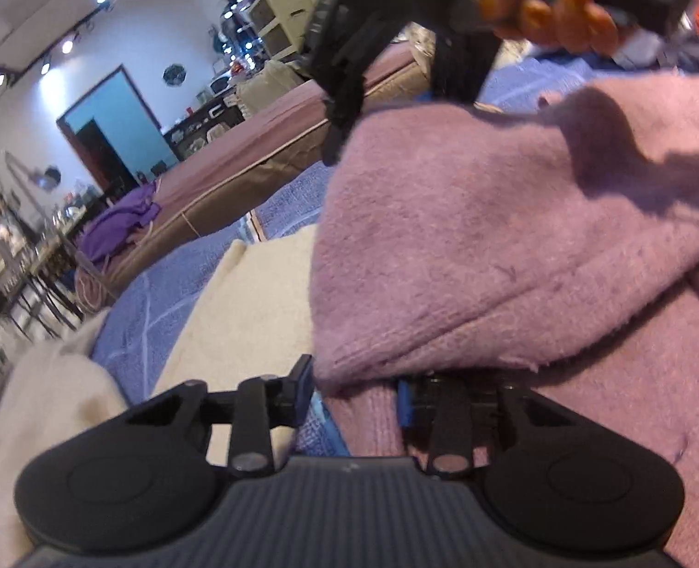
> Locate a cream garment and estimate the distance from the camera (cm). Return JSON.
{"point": [249, 316], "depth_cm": 26}
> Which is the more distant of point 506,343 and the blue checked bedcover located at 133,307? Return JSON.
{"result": "blue checked bedcover located at 133,307"}
